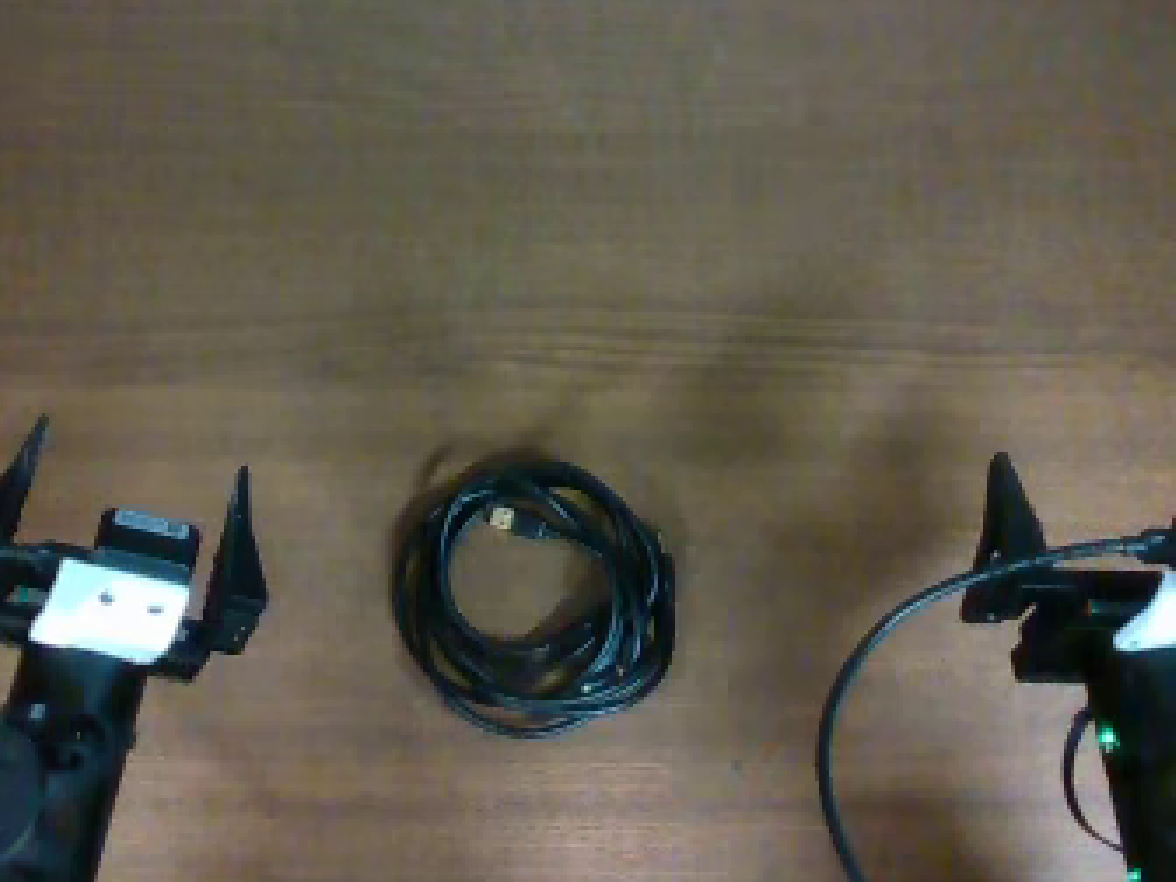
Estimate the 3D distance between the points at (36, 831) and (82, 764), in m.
0.076
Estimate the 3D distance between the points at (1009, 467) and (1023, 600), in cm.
6.8
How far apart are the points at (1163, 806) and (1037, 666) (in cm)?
10.3
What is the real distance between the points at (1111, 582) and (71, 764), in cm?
45.6
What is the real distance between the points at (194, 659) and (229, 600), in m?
0.030
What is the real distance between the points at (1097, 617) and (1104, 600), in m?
0.009
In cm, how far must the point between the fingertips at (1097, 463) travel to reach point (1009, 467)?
5.2
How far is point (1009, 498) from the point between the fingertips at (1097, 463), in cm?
6.7
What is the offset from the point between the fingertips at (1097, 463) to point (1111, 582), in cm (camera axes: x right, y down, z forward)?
-2.2, 4.4, -7.5
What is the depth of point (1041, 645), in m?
0.706
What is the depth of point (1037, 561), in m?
0.698
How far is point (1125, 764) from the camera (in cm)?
67.8
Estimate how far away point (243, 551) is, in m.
0.734
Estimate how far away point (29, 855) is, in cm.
60.7
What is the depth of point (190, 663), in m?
0.714
